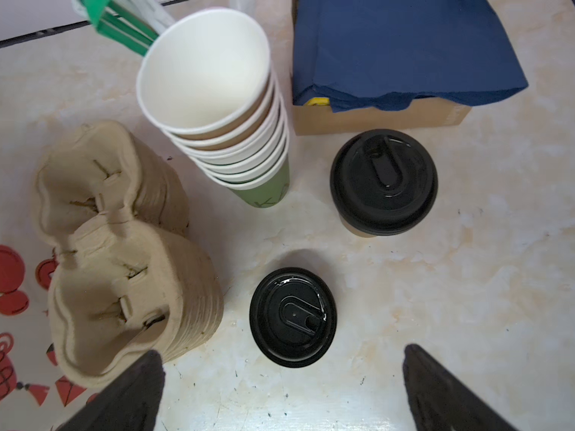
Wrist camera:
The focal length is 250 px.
[INFO] the box @ [381, 119] offset above or below gripper aim (wrist camera): up 51 mm
[INFO] the loose lid @ [292, 315] lateral offset from jaws: right 9 mm
[INFO] end effector lateral offset to the box @ [381, 119]: right 116 mm
